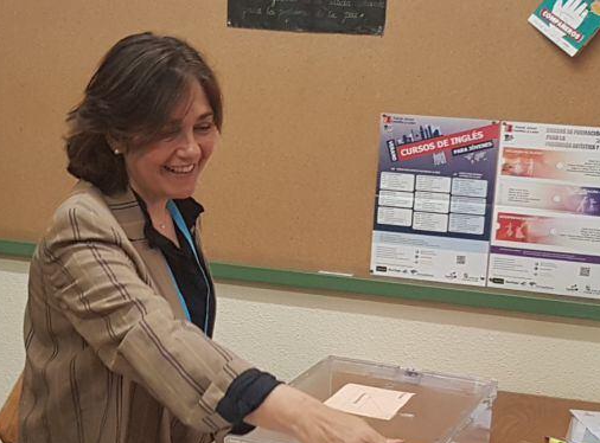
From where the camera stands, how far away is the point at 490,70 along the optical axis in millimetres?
2549

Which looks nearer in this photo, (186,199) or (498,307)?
(186,199)

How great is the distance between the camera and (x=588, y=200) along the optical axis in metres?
2.51

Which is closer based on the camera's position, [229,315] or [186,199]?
[186,199]

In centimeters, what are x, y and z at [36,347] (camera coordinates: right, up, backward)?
(-42, -20, -160)

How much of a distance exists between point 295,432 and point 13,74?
81.4 inches

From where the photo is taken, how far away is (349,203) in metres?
2.72

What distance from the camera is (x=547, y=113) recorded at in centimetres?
252

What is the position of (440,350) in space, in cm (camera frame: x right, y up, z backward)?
(39, -36, -269)

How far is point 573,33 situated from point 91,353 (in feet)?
5.01

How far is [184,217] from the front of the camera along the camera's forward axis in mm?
1833

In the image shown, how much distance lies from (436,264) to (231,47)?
2.74 ft

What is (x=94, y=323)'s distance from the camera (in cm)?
144

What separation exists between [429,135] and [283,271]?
573 mm

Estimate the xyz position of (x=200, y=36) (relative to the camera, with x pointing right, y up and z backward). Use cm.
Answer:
(-28, 52, -281)

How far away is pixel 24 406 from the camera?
161 centimetres

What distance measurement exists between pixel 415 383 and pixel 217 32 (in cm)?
137

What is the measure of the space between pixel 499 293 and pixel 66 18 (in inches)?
58.6

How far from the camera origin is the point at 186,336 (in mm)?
1375

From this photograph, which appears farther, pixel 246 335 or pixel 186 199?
pixel 246 335

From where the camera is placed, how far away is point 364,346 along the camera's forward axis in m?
2.76
